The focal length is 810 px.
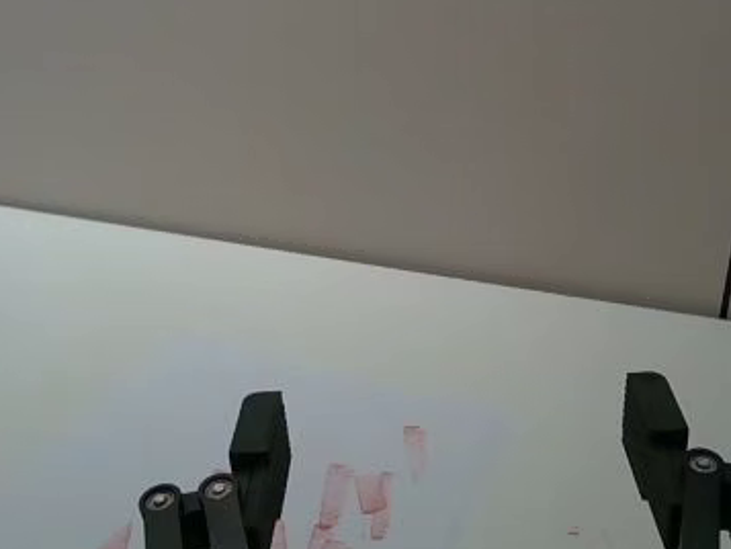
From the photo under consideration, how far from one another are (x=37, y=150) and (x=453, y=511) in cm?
46.3

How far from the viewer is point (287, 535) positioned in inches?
14.82

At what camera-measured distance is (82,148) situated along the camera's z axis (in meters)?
0.643

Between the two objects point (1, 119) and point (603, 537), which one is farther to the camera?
point (1, 119)

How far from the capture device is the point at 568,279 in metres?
0.532

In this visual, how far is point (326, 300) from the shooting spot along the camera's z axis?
1.770ft

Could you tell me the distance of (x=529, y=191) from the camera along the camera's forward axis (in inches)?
20.24

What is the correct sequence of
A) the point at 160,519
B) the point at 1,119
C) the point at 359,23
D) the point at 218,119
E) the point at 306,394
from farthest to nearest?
the point at 1,119
the point at 218,119
the point at 359,23
the point at 306,394
the point at 160,519

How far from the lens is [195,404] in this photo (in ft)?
1.494

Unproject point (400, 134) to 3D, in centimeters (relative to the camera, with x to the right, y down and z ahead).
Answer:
(2.4, -9.4, 53.1)

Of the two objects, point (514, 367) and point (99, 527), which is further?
point (514, 367)

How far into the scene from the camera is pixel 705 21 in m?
0.424

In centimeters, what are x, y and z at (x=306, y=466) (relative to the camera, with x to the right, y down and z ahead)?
(-2.8, 9.4, 41.3)

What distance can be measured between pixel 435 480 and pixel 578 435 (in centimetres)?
8.0

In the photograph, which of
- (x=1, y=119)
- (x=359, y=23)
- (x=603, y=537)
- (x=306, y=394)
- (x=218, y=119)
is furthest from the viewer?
(x=1, y=119)

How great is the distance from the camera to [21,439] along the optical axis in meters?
0.435

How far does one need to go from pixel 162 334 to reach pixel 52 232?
17.6 cm

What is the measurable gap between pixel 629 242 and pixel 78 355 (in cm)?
34.3

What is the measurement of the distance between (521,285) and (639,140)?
131mm

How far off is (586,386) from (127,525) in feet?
0.806

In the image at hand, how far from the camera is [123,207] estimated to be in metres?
0.655

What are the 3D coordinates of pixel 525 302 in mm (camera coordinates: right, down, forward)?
(105, 18, 526)

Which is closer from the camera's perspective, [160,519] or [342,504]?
[160,519]
